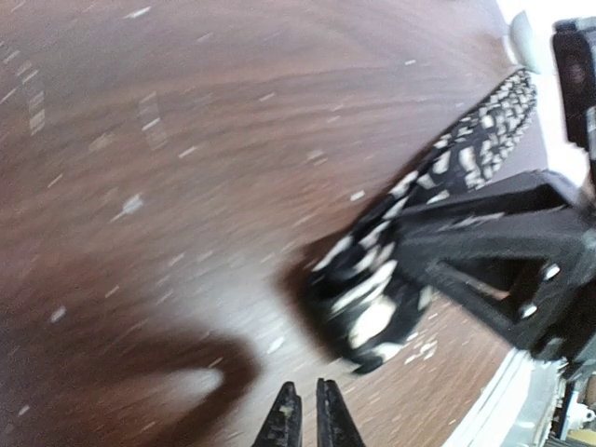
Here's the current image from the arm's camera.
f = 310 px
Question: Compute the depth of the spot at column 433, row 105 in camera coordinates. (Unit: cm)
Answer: approximately 18.6 centimeters

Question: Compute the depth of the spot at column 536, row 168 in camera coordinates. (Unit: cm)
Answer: approximately 37.2 centimeters

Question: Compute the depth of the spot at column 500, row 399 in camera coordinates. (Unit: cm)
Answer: approximately 25.9 centimeters

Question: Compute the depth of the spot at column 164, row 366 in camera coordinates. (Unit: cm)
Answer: approximately 8.6 centimeters

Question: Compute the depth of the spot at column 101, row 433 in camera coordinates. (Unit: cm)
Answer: approximately 7.0 centimeters

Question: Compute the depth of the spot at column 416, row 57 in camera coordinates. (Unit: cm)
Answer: approximately 18.1 centimeters

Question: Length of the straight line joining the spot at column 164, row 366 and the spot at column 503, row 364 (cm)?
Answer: approximately 31.3 centimeters

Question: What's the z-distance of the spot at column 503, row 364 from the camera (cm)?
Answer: approximately 25.7 centimeters

